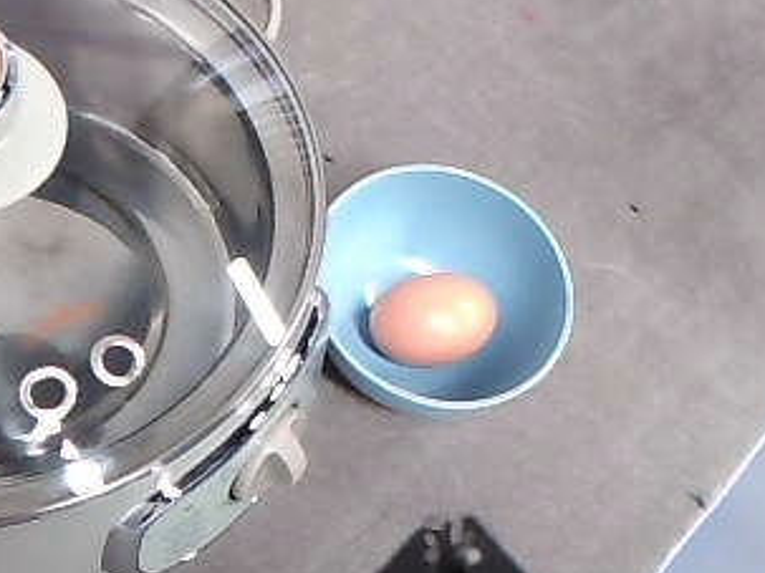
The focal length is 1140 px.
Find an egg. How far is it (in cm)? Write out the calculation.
Location: (440, 316)
Endpoints: (369, 319), (496, 319)
Apparent size = 496 - 369 = 127 px
Real size ≈ 5.7 cm
Distance = focal length · real size / apparent size = 1140 · 5.7 / 127 = 51.2 cm
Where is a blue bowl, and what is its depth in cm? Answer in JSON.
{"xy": [412, 220], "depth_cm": 52.2}
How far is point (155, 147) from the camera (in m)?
0.48
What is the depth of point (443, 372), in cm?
50.8
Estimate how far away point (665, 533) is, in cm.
53.1
